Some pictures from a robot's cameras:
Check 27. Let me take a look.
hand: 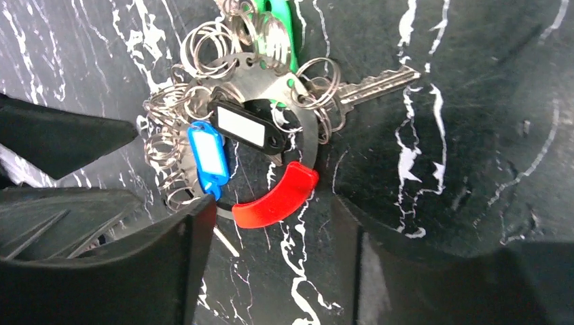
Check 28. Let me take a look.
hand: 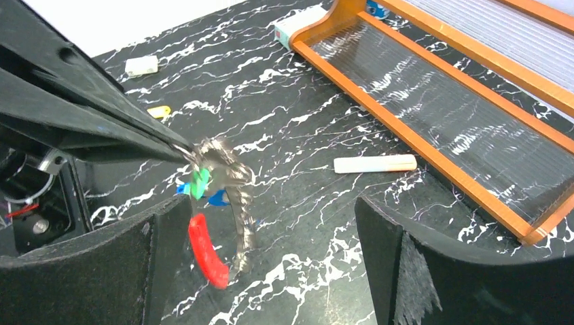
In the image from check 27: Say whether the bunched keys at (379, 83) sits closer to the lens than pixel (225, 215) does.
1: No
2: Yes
2

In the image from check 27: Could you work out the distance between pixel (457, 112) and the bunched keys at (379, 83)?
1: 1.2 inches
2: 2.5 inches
1

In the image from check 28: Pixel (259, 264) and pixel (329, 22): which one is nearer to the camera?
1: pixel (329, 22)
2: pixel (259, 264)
2

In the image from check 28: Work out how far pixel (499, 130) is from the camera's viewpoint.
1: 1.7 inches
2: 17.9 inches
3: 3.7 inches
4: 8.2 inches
2

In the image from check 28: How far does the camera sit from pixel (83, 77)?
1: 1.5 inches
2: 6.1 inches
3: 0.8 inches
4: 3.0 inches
2

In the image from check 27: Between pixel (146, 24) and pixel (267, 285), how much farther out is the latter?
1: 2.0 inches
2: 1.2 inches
1

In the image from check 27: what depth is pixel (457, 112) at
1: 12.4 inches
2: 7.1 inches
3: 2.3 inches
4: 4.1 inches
4

